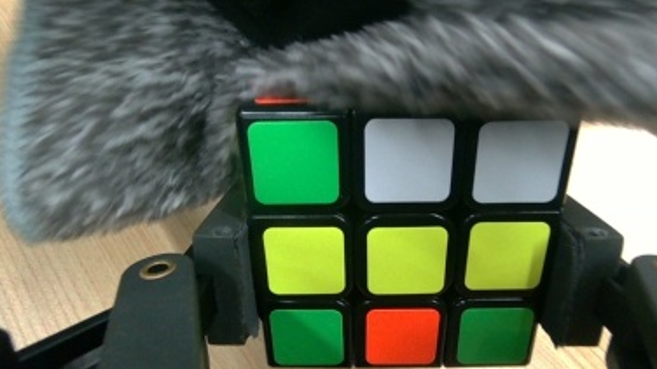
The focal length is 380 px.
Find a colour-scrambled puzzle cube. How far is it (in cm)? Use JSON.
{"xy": [406, 205], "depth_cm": 7.0}
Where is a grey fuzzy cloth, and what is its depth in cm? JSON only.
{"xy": [467, 55], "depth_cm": 7.0}
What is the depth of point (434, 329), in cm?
7.8
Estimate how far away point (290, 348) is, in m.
0.079
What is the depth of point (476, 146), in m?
0.066
